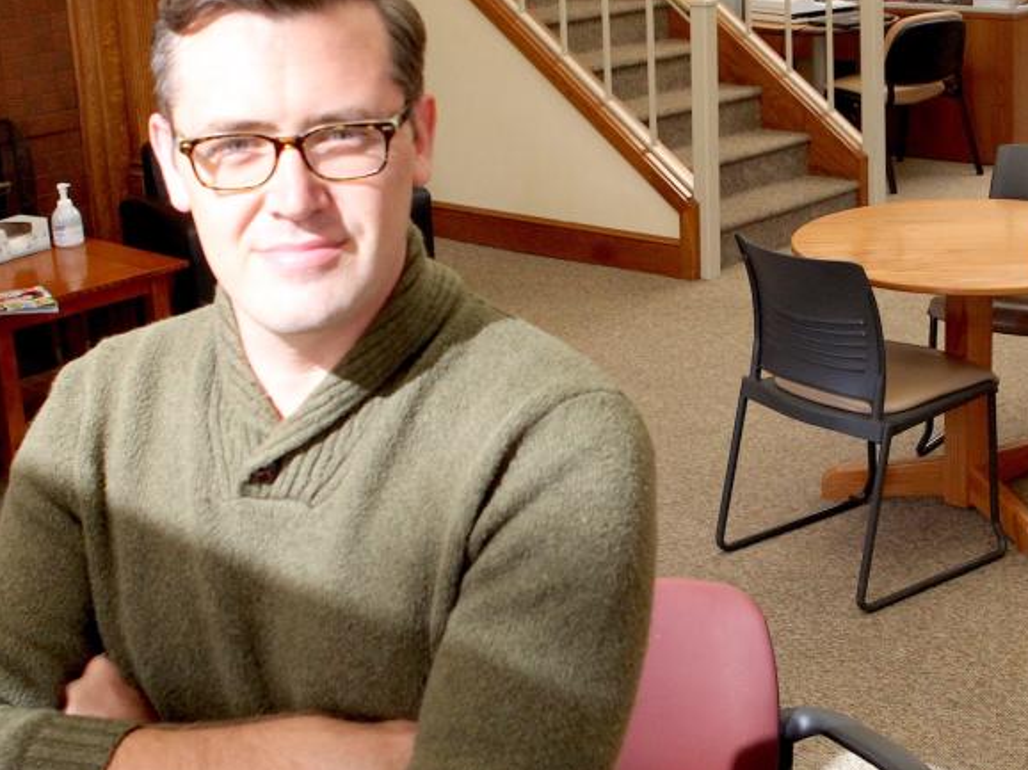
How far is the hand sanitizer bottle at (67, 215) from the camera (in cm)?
598.0
